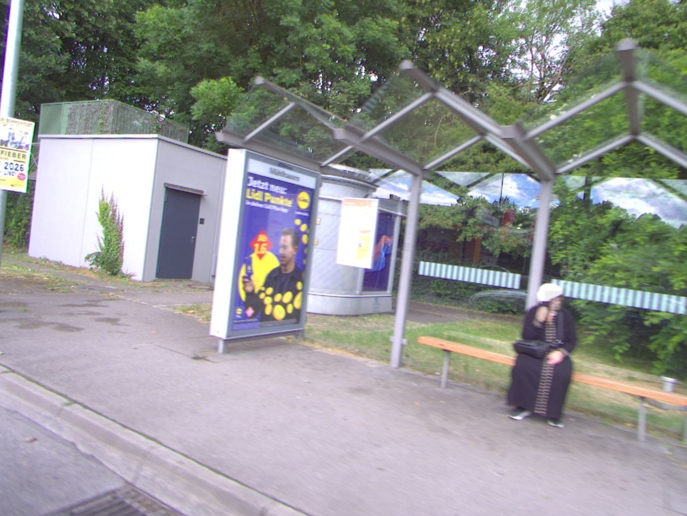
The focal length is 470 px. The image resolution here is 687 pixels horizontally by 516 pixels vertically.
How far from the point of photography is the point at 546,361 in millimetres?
4171

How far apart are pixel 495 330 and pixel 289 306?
608cm

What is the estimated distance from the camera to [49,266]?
13.1 meters

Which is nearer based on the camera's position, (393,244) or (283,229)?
(283,229)

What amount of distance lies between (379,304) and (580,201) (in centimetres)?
500

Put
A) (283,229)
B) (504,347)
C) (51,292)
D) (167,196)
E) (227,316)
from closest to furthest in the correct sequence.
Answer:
(227,316) → (283,229) → (504,347) → (51,292) → (167,196)

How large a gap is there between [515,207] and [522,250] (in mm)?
1159

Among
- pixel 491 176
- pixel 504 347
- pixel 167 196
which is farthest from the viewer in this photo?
pixel 491 176

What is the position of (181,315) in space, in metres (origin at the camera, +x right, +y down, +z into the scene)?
(-2.52, 0.87, 7.69)

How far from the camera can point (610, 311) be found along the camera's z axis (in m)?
7.58

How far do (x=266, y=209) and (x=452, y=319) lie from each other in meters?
7.51

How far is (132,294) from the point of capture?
30.5ft

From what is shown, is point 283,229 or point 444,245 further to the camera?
point 444,245

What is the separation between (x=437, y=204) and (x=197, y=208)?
6.59m

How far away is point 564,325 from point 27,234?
55.9 feet

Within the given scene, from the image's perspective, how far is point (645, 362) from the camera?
25.9 feet

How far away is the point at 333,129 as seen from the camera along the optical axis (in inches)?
165

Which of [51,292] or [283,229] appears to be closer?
[283,229]

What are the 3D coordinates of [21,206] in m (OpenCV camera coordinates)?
(-10.33, -1.60, 16.29)

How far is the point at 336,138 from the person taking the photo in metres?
4.23

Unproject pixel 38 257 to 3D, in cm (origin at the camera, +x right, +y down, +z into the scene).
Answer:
(-871, -3, 1444)

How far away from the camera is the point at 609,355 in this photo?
8357 mm

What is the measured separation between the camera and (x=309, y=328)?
7686mm
